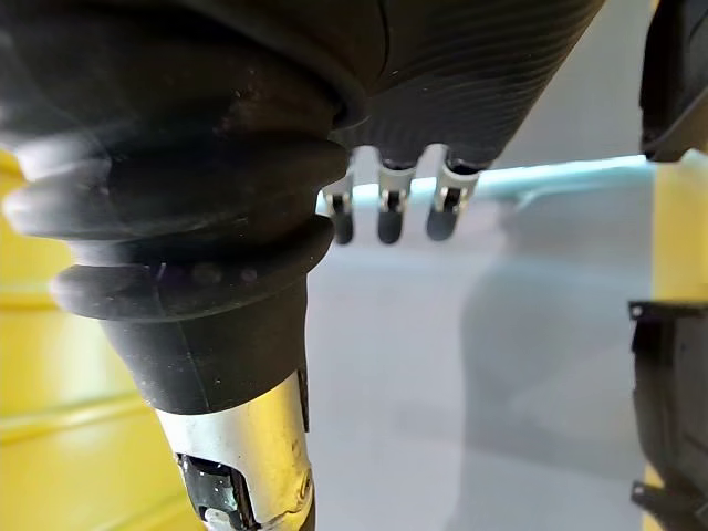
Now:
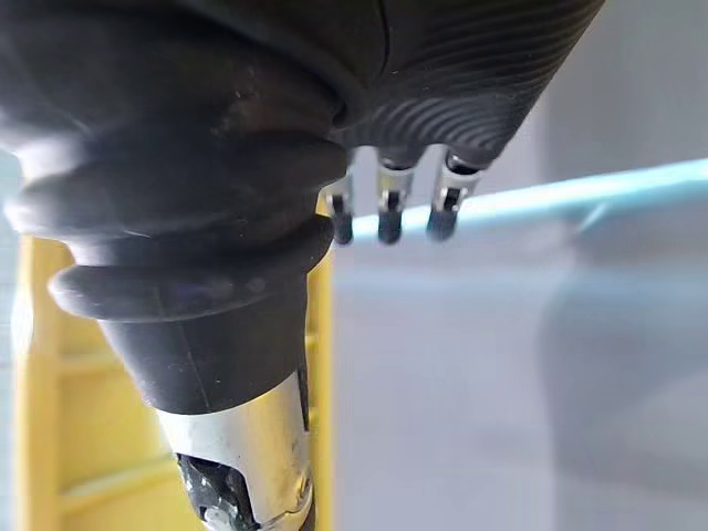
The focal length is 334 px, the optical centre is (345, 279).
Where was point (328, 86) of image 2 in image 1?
on the gripper
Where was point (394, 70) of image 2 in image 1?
on the gripper
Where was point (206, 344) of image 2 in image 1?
on the gripper
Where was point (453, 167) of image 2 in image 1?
on the gripper
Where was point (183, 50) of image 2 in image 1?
on the gripper
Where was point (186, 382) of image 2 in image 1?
on the gripper
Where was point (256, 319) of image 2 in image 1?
on the gripper
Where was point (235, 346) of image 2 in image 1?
on the gripper
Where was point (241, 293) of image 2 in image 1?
on the gripper
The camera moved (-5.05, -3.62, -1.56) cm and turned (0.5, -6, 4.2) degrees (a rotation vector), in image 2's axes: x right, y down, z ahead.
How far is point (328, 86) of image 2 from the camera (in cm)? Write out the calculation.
Match in image 1: it moves with the camera, so can't triangulate
Depth by eye ≈ 6.1 cm
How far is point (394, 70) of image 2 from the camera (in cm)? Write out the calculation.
Match in image 1: it moves with the camera, so can't triangulate
Depth by eye ≈ 7.0 cm
